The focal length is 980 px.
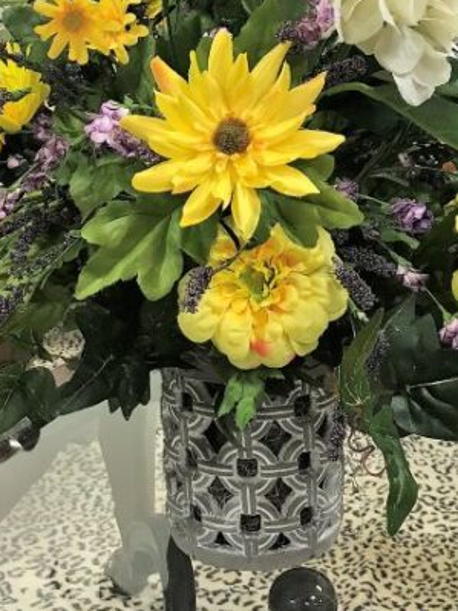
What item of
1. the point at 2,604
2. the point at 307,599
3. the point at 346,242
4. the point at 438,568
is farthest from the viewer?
the point at 438,568

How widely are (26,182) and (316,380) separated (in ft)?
0.74

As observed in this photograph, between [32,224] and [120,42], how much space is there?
0.12 m

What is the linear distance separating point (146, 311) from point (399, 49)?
23 centimetres

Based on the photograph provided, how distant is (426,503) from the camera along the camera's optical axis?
113cm

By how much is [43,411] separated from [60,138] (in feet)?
0.58

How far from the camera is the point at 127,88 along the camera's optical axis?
598mm

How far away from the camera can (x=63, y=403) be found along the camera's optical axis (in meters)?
0.64

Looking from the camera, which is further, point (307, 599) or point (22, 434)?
point (22, 434)

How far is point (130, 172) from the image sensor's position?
1.81 feet

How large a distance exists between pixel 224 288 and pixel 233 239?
0.03 meters

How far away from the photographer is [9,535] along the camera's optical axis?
3.26 feet

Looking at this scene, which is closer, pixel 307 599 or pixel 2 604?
pixel 307 599

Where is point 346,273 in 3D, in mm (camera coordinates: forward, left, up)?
(552, -67, 18)

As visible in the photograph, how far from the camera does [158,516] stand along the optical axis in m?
0.86

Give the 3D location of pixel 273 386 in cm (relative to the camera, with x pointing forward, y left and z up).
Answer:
(63, -3, -5)

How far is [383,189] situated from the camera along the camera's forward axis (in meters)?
0.64

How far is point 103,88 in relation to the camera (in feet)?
1.98

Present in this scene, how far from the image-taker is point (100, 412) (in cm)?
107

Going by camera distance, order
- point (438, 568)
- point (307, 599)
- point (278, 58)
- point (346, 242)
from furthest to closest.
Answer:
point (438, 568), point (307, 599), point (346, 242), point (278, 58)

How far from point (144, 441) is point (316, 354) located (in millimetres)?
421

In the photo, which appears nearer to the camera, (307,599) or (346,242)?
(346,242)

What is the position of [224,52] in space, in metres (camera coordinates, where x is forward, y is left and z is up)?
(0.49, 0.00, 0.13)
